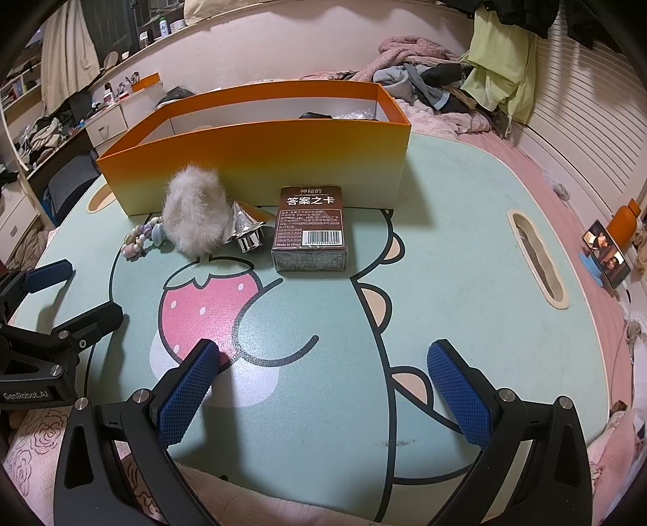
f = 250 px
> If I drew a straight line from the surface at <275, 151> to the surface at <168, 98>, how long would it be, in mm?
1632 millimetres
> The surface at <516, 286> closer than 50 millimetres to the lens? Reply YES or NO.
NO
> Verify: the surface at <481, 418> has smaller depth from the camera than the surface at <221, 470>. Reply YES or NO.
YES
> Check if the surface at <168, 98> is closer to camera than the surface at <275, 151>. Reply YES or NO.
NO
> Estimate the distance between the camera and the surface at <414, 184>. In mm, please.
187 millimetres
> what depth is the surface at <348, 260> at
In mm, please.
143 millimetres
